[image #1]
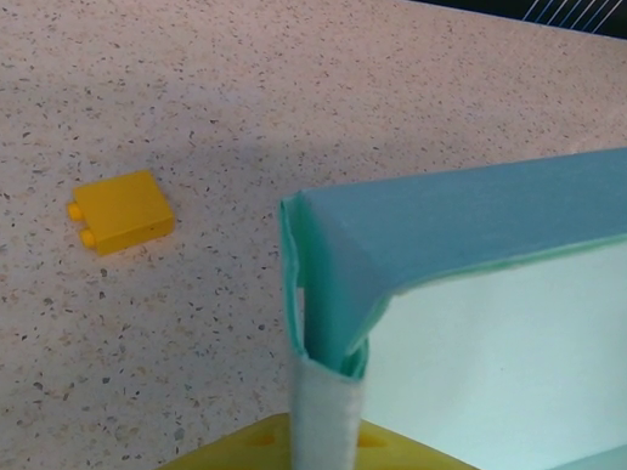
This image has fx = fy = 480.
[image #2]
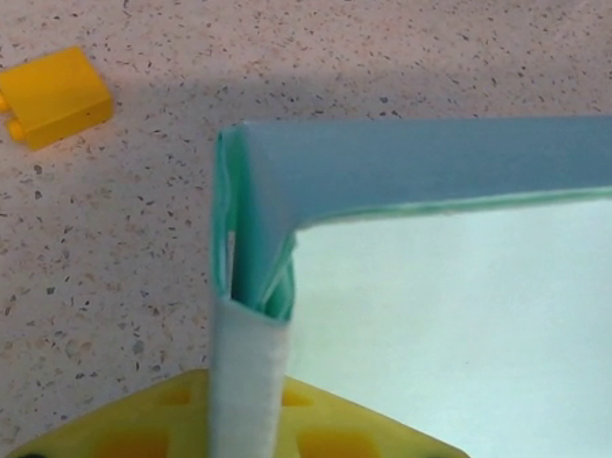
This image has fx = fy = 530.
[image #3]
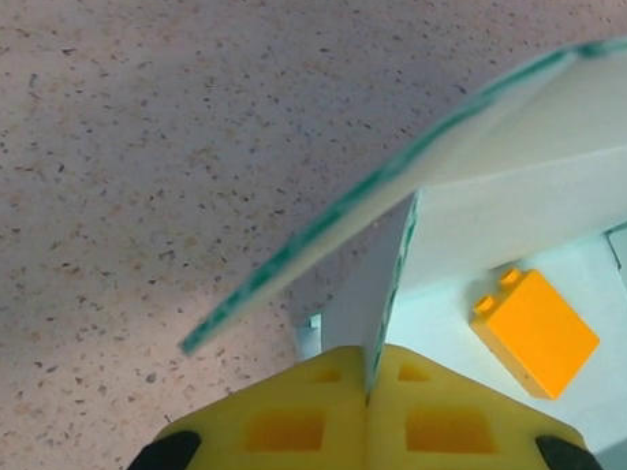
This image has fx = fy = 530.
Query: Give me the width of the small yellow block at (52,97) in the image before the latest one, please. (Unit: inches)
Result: A gripper closing on the small yellow block at (52,97) in the image before the latest one needs an opening of about 1.6 inches.
